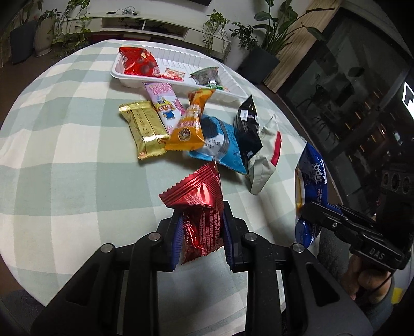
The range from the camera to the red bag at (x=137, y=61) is 212 mm.
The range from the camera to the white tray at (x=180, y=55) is 351 mm.
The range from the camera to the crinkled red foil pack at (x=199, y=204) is 87 mm.
